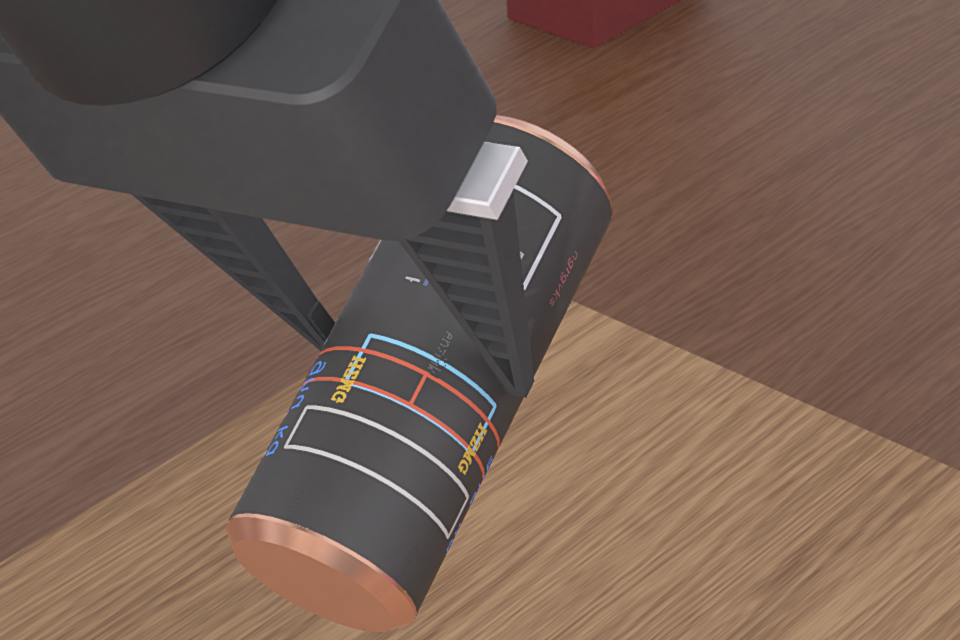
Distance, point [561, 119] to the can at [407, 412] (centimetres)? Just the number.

259

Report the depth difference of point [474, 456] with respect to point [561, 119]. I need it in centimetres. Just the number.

-256

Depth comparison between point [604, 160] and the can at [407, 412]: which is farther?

point [604, 160]

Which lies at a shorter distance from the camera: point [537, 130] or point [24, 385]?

point [537, 130]

